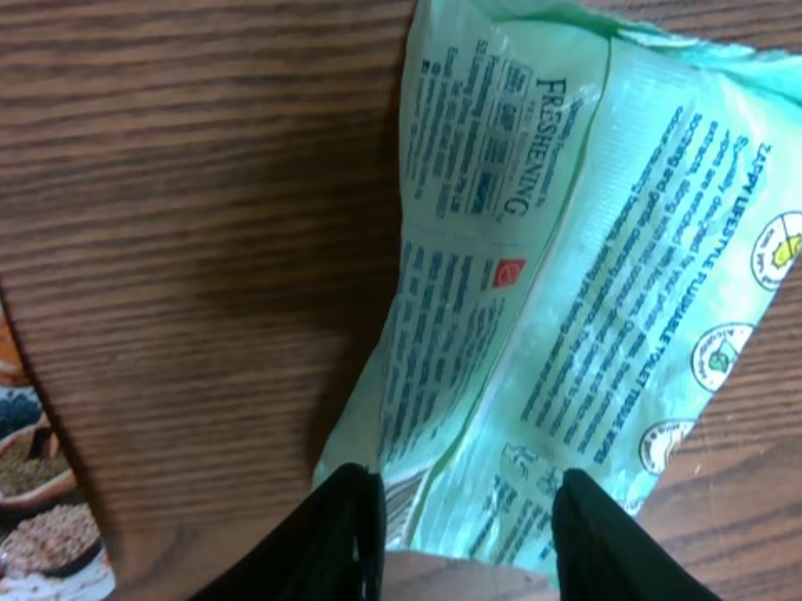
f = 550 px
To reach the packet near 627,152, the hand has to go right.
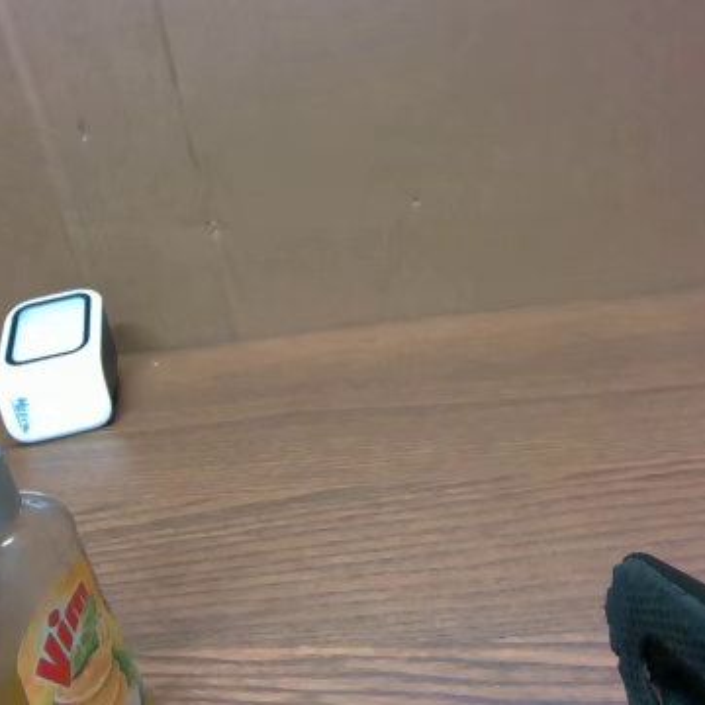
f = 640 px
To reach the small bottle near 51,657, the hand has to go left.
